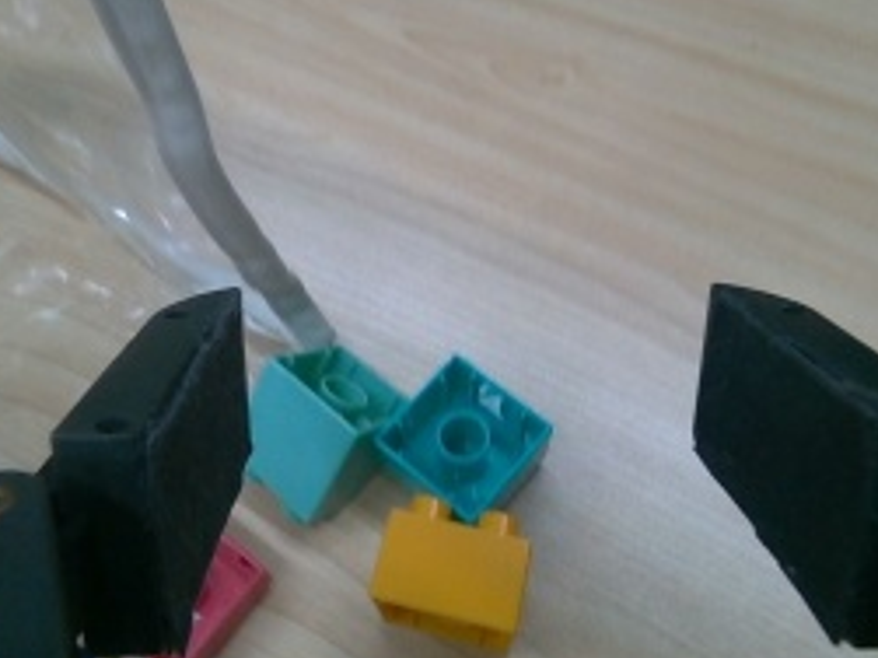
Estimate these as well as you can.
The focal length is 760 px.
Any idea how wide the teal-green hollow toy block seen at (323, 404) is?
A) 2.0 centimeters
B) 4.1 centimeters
B

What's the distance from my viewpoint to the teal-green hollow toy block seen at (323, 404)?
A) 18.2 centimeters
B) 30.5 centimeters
A

